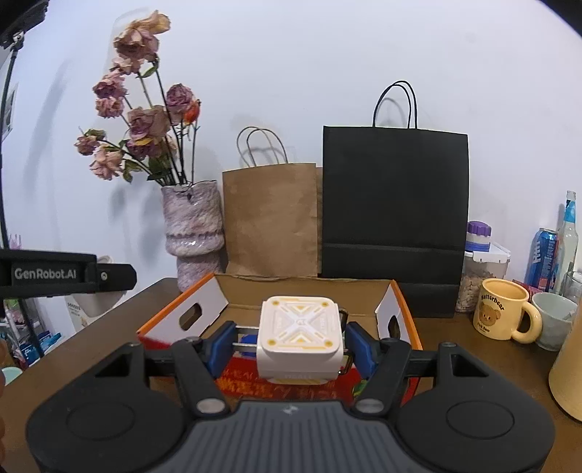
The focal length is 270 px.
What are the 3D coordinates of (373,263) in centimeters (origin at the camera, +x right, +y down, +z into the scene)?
(13.8, 0.2, 44.9)

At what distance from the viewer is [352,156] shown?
41.3 cm

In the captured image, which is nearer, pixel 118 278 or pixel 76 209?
pixel 118 278

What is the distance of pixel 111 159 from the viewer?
415mm

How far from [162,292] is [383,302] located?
0.487m

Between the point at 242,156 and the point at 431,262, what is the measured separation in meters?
0.447

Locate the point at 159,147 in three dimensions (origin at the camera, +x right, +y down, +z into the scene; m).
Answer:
(-0.242, -0.209, 0.419)

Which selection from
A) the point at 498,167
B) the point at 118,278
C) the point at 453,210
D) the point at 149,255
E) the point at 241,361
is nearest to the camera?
the point at 118,278

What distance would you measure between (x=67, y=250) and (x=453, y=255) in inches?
51.15

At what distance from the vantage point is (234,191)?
54.7cm

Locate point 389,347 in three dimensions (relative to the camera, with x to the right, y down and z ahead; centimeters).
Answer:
(3.6, 3.2, 9.3)

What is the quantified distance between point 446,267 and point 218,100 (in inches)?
23.56

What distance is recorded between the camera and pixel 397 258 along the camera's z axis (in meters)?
0.435

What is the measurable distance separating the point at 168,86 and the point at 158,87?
3.8 centimetres

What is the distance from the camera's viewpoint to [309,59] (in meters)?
0.460

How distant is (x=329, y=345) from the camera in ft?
0.376

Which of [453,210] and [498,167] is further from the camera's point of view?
[498,167]

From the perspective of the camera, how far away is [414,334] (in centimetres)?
27.6

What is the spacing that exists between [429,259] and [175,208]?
0.486 meters

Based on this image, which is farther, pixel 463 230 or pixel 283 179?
pixel 283 179

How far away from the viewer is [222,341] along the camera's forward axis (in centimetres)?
10.9

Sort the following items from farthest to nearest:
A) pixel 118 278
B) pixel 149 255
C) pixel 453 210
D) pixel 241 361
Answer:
pixel 149 255 → pixel 453 210 → pixel 241 361 → pixel 118 278

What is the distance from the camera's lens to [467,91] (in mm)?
396
